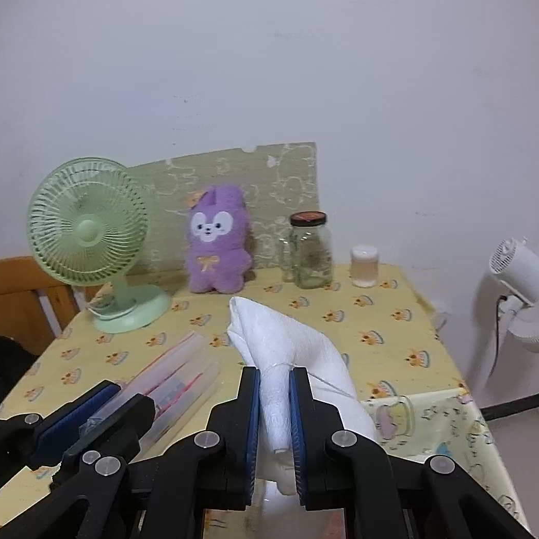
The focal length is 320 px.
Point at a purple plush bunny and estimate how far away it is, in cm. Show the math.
Location: (218, 260)
Opposite edges: (218, 185), (218, 291)
Apparent size = 291 - 185 = 106 px
Physical size ≈ 22.3 cm
Distance from the camera = focal length × physical size / apparent size = 320 × 22.3 / 106 = 67.3 cm
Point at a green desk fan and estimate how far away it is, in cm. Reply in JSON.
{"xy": [87, 211], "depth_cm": 41.3}
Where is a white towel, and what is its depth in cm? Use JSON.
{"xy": [270, 341], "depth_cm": 13.8}
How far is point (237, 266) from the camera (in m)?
0.627
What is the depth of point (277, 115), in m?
0.581
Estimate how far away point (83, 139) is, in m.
0.599
